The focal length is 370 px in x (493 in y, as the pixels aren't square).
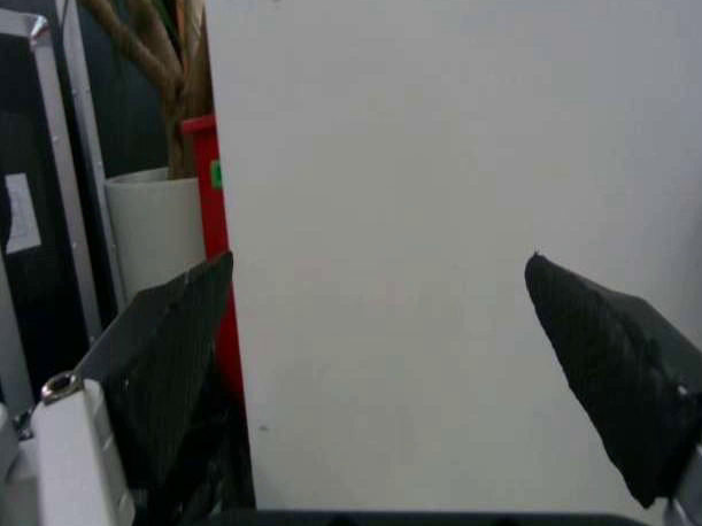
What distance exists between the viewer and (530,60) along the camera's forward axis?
409mm

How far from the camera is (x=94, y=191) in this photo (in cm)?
99.8

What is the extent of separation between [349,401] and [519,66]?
0.400 metres

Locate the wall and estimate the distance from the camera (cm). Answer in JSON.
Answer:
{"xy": [380, 263], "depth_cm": 50.4}

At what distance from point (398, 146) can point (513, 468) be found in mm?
357

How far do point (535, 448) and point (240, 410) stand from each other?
0.514m

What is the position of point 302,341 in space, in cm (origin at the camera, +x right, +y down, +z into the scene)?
(-7.3, 9.0, 56.6)

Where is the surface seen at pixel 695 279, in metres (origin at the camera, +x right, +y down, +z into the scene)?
(0.370, 0.013, 0.400)

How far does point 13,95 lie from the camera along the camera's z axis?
0.669 meters

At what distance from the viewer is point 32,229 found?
707 millimetres

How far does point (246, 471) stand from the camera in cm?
66.7

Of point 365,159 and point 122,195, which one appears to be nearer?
point 365,159

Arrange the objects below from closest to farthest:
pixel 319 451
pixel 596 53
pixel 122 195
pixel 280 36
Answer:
pixel 596 53 < pixel 280 36 < pixel 319 451 < pixel 122 195

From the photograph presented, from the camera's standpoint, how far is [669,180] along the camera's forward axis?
15.41 inches

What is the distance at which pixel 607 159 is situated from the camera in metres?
0.404

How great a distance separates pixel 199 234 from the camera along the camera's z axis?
2.658 ft

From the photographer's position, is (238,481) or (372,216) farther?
(238,481)

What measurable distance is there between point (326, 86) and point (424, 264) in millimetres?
215
